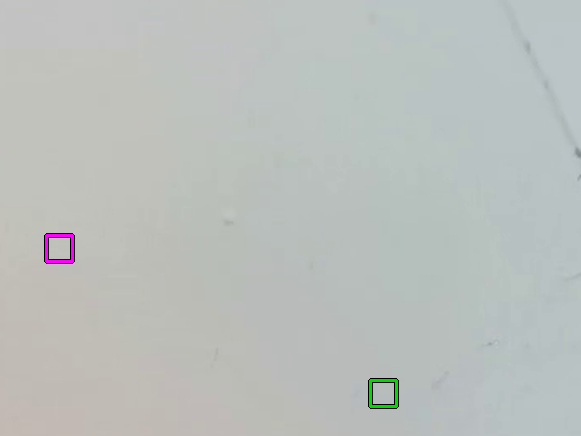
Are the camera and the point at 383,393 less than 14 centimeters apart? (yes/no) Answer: no
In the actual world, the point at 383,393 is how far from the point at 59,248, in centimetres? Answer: 12.0 centimeters
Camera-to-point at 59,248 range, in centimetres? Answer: 22.8 centimeters
